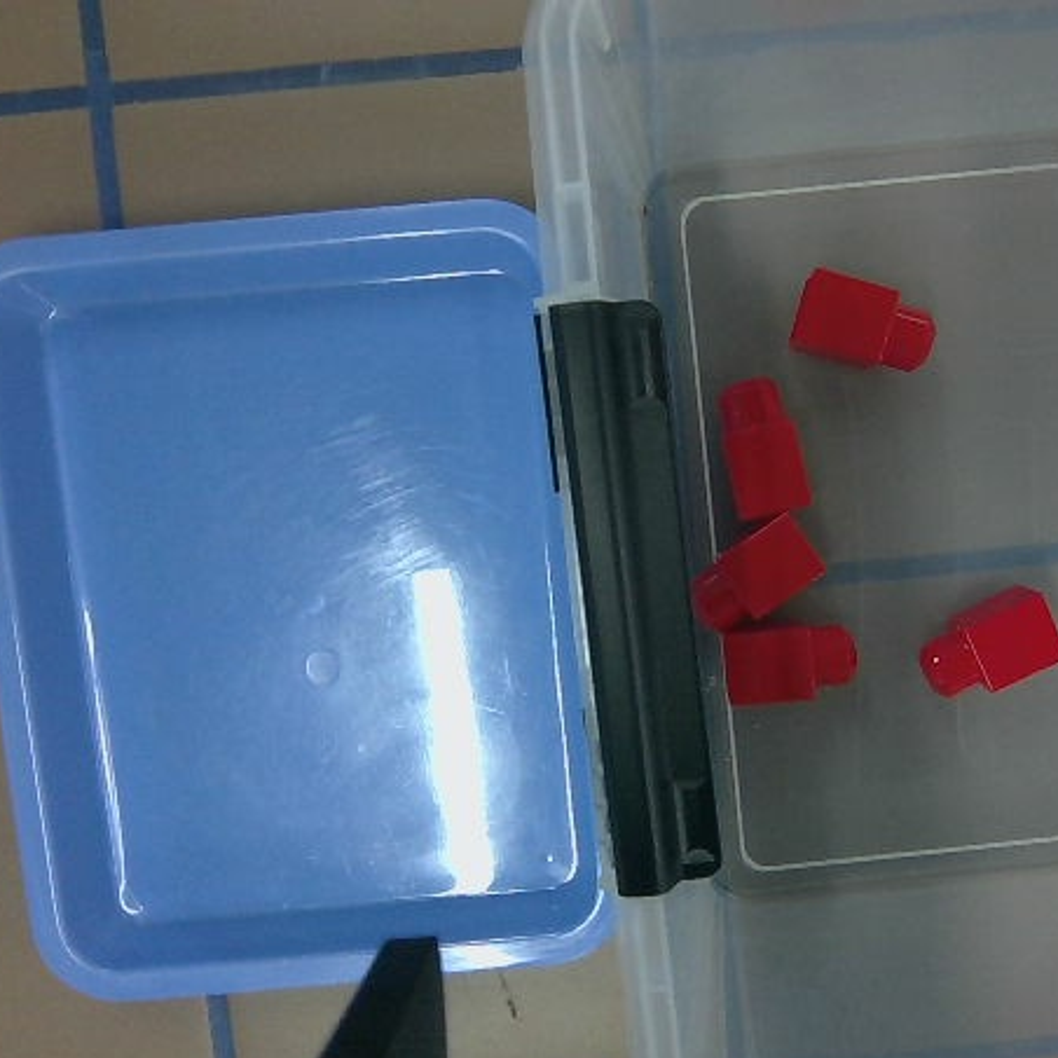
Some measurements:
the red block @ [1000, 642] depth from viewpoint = 46.5 cm
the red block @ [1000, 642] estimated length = 5.8 cm
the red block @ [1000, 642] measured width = 3.6 cm
